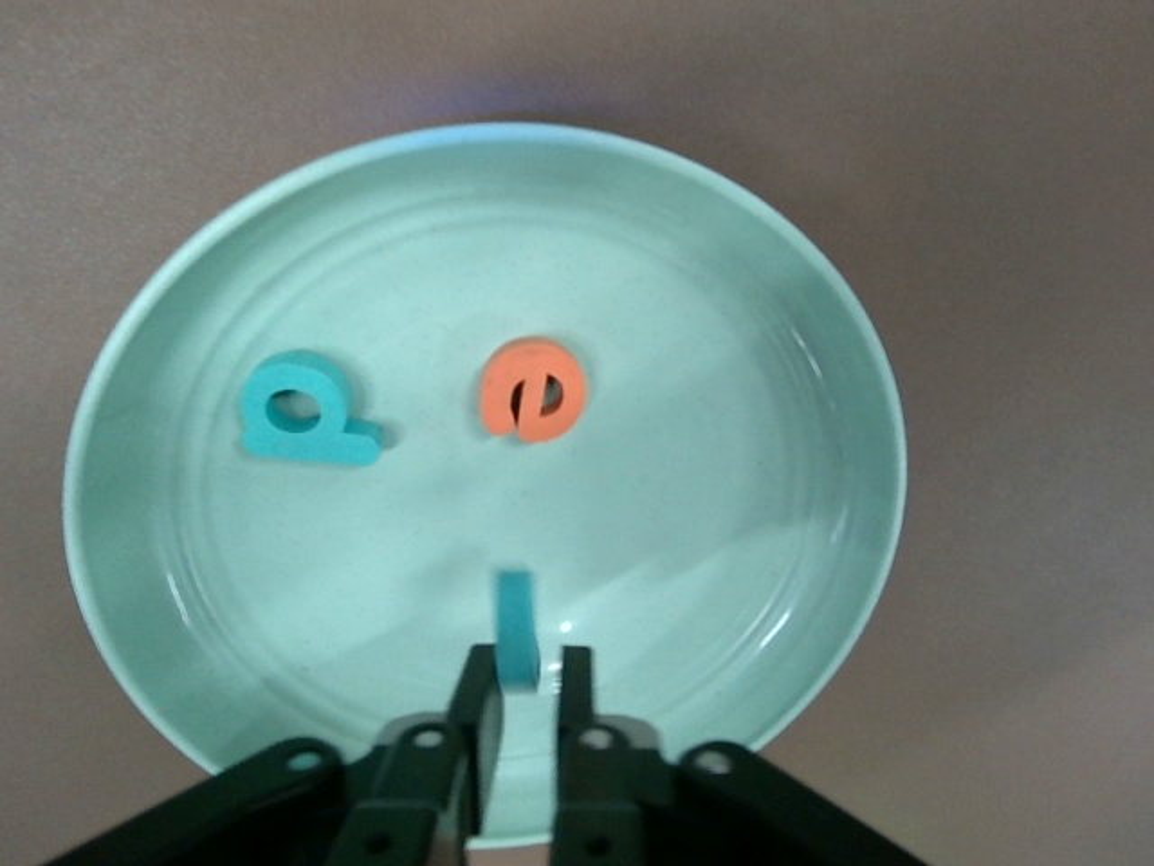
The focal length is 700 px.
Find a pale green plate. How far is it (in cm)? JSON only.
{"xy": [848, 359], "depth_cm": 16.5}
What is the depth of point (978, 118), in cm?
17.0
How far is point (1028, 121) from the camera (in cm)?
17.2
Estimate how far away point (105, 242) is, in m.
0.150
